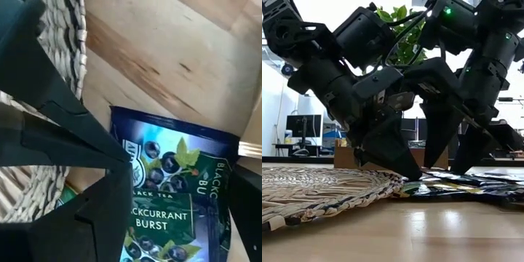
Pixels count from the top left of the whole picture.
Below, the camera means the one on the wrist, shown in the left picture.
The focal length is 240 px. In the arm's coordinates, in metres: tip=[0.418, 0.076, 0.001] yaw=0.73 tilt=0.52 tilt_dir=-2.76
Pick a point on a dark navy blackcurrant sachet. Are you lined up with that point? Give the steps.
Dark navy blackcurrant sachet: pixel (173, 196)
Where the gripper would land: (184, 172)
Error right in the image ≈ -0.004 m
Error up in the image ≈ -0.012 m
Image right, in the arm's axes = (cos(yaw), sin(yaw)) = (cos(0.73), sin(0.73)) = (0.745, 0.667)
Image up, in the arm's axes = (-sin(yaw), cos(yaw)) = (-0.667, 0.745)
Move = error right × image right + error up × image up = -0.004 × (0.745, 0.667) + (-0.012) × (-0.667, 0.745) = (0.005, -0.012) m
Target = tip + move = (0.418, 0.076) + (0.005, -0.012) = (0.423, 0.064) m
Length of the move = √(0.005² + (-0.012)²) = 0.013 m
Lined up (within 0.02 m)? 0.013 < 0.02, so yes
